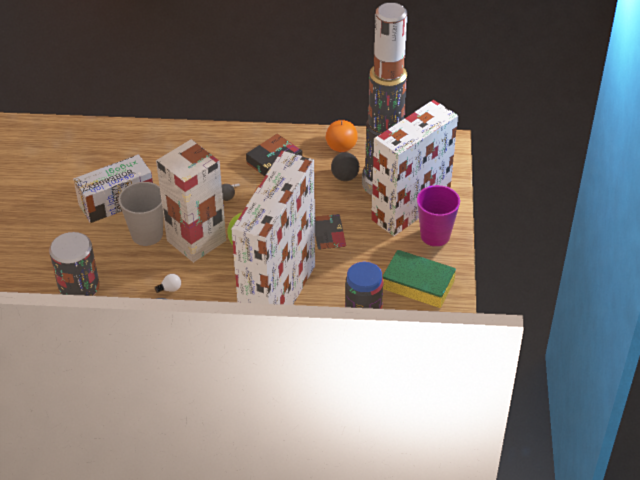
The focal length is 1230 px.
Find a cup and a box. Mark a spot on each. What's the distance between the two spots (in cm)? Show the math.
Cup: at (143, 212), depth ~ 221.9 cm
Box: at (411, 164), depth ~ 221.0 cm
Difference in the image plane ~ 49.0 cm
Depth difference = 221.9 - 221.0 = 0.9 cm
Distance = sqrt(difference in the image plane**2 + depth difference**2) = sqrt(49.0**2 + 0.9**2) = 49.0 cm
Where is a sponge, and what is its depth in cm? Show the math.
Position in the image: (418, 278)
Opposite edges: (387, 268), (450, 288)
Apparent size = sqrt((450 - 387)**2 + (288 - 268)**2) = 66 px
Real size ~ 11.9 cm
Depth = focal length * real size / apparent size = 1230 * 11.9 / 66 = 221.8 cm
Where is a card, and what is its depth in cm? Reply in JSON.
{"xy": [329, 231], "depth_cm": 231.9}
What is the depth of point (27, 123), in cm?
253.8
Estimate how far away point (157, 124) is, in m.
2.534
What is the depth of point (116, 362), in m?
1.675
